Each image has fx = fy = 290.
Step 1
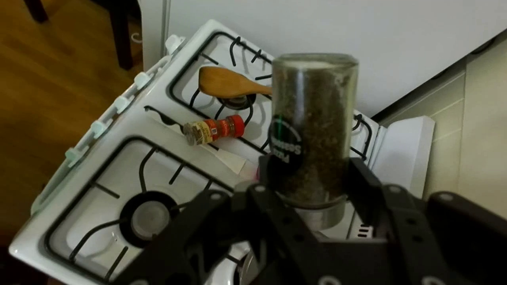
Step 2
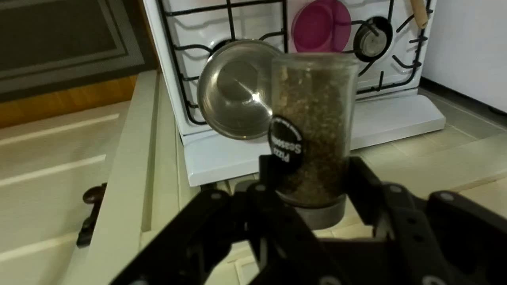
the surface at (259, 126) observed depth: 54.6 centimeters
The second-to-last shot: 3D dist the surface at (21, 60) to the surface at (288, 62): 181.4 centimeters
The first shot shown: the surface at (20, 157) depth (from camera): 129.3 centimeters
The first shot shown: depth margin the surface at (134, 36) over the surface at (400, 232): 159.8 centimeters
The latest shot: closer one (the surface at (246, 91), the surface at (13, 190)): The surface at (246, 91)
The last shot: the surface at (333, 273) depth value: 7.2 centimeters
